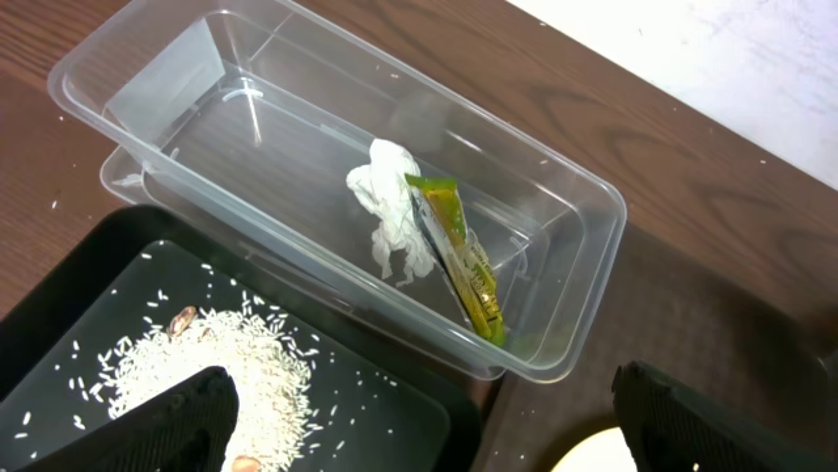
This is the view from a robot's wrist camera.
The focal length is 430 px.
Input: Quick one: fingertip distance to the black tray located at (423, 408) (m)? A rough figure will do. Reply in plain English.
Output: The black tray located at (423, 408) sits 0.22 meters from the gripper's fingertips.
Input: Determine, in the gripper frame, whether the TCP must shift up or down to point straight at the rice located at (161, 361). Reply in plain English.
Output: In the tool frame, pointing straight at the rice located at (161, 361) requires the gripper to move down.
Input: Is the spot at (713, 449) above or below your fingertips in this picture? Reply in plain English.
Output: The spot at (713, 449) appears below the fingertips in the picture.
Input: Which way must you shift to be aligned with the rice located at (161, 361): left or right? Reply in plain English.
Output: Measured against the claw, the rice located at (161, 361) lies left.
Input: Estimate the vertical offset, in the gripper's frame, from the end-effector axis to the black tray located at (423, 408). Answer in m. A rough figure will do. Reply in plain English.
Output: For the arm to point straight at the black tray located at (423, 408), its up/down shift in the end effector's frame is 0.17 meters down.
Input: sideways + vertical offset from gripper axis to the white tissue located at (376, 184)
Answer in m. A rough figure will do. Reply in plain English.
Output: The sideways and vertical offset from the gripper's axis to the white tissue located at (376, 184) is 0.03 meters left and 0.03 meters down.
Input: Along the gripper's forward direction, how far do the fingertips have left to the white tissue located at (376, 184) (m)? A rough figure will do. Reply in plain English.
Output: For the fingertips to be even with the white tissue located at (376, 184), the arm must advance 0.23 meters.
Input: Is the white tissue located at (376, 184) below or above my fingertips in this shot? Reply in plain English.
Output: The white tissue located at (376, 184) appears above the fingertips in the shot.
